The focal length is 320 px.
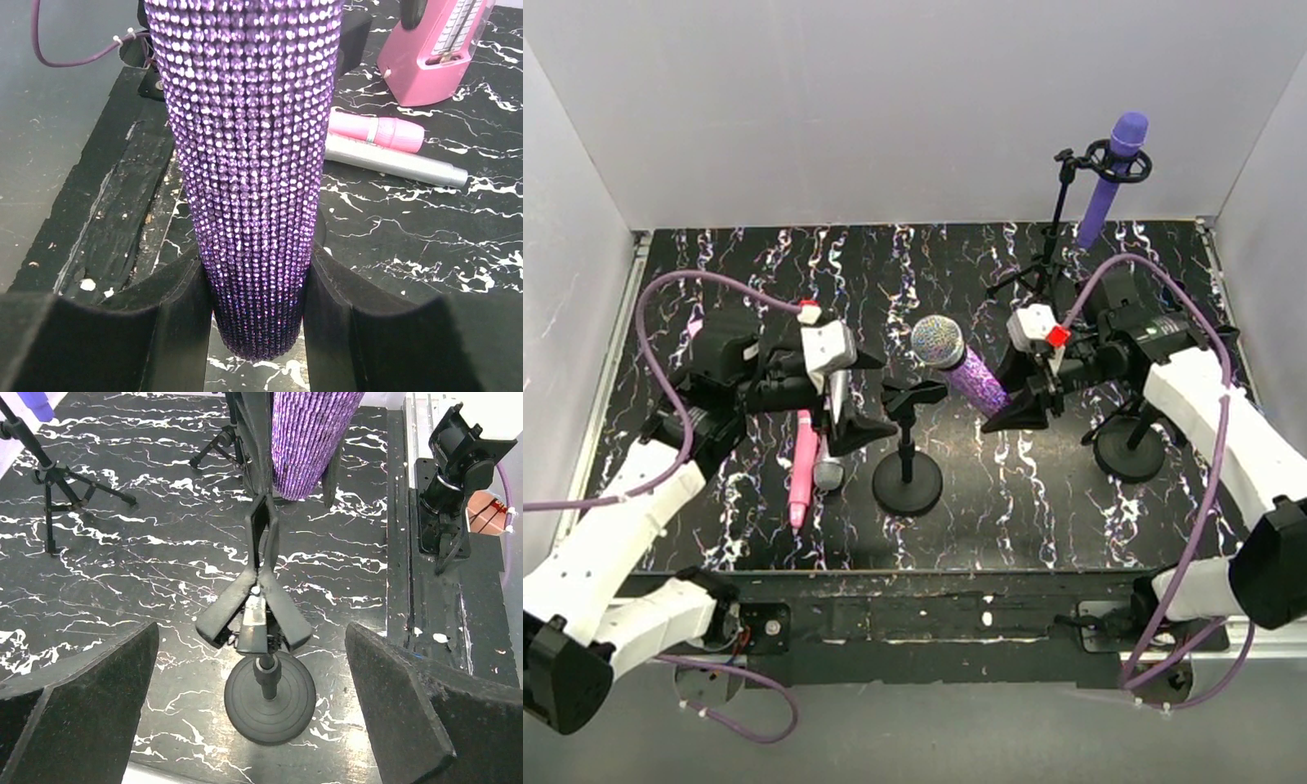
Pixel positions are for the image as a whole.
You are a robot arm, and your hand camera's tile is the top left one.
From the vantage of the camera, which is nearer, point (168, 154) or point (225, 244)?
point (225, 244)

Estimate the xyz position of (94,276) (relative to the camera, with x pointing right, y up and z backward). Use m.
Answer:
(-0.196, -0.090, -0.373)

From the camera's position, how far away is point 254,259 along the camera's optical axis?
85mm

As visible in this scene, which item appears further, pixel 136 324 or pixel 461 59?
pixel 461 59

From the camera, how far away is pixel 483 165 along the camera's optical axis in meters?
0.439

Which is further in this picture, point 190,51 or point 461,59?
point 461,59

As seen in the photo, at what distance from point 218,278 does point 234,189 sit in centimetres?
3.7

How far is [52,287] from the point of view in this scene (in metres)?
0.363

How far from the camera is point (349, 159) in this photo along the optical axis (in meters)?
0.416

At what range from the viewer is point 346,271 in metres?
0.098

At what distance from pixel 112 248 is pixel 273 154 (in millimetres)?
377

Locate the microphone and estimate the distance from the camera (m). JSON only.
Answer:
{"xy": [246, 156], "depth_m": 0.066}

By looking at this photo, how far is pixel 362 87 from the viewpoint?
1.632ft

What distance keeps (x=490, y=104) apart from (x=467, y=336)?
58.3 centimetres

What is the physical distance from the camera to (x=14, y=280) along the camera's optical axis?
367mm

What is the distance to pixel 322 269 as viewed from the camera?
100mm

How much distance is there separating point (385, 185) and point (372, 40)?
0.927 ft

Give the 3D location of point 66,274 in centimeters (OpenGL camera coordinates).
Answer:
(-22.9, -8.8, -37.2)
